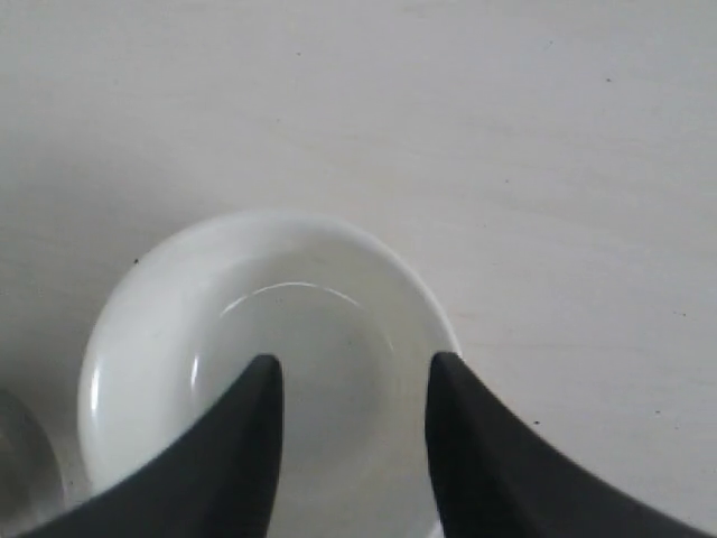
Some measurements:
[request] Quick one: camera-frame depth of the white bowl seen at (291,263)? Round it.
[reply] 20 centimeters
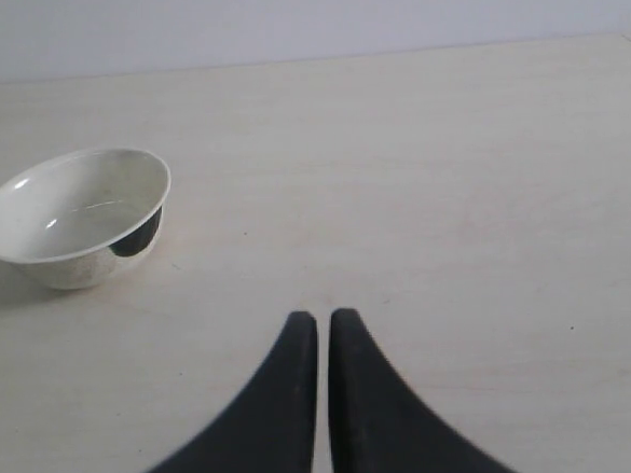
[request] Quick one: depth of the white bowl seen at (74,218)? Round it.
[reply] 41 centimeters
